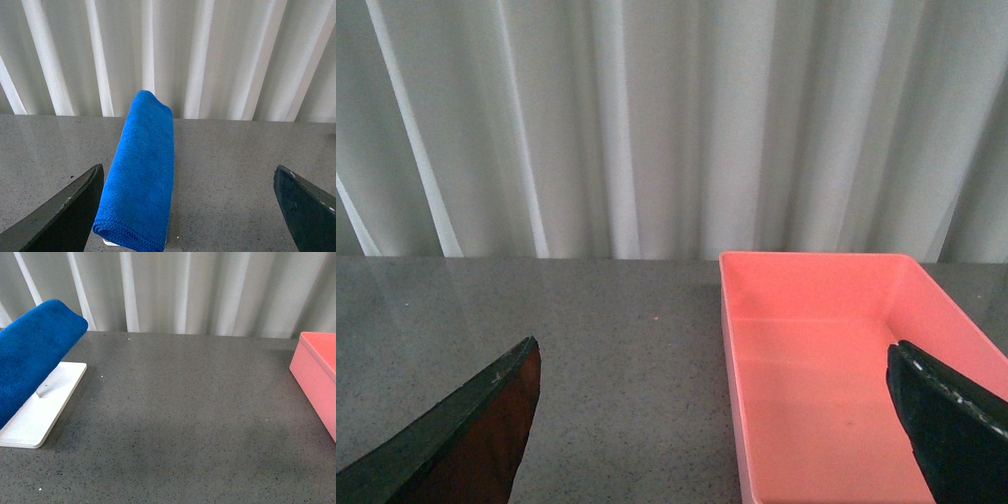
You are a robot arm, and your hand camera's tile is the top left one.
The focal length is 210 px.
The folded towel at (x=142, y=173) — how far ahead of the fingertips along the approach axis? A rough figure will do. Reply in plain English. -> Only counting the approach direction, the folded towel at (x=142, y=173) is forward of the fingertip plane by 0.17 m.
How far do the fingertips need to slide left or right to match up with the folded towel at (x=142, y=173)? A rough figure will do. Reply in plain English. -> Seen from the wrist camera, the folded towel at (x=142, y=173) is offset from the fingertips by 0.05 m to the left.
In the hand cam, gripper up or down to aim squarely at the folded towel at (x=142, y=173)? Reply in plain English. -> In the wrist camera image, pointing straight at the folded towel at (x=142, y=173) requires the gripper to move down.
